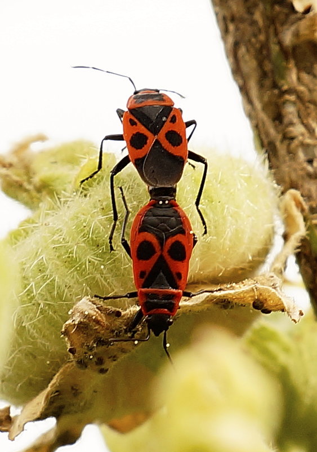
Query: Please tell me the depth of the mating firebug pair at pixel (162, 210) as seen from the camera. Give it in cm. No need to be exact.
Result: Roughly 9cm.
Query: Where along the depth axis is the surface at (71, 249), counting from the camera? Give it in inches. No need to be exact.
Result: That's 4in.
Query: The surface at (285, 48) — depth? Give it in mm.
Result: Around 101mm.
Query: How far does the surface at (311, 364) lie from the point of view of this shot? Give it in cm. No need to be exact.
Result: 10cm or so.
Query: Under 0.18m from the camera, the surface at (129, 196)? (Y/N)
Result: Y
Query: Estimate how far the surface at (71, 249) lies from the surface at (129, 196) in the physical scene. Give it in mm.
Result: Just about 7mm.
